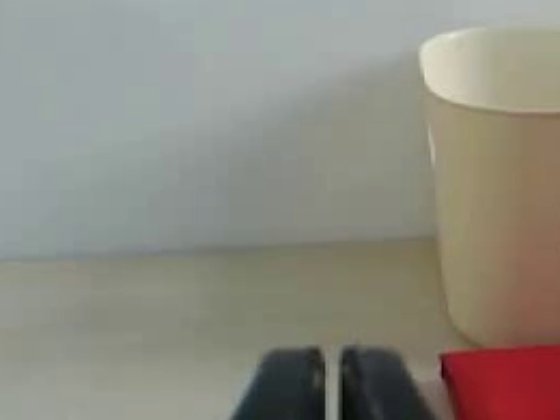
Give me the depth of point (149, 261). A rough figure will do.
708 mm
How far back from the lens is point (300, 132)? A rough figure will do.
697 mm
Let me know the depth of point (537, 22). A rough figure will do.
670 mm
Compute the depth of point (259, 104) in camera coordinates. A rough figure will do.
689 mm
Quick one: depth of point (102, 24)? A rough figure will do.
668 mm
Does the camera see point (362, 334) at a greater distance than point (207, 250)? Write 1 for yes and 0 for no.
0
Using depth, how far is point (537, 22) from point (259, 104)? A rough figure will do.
187 mm
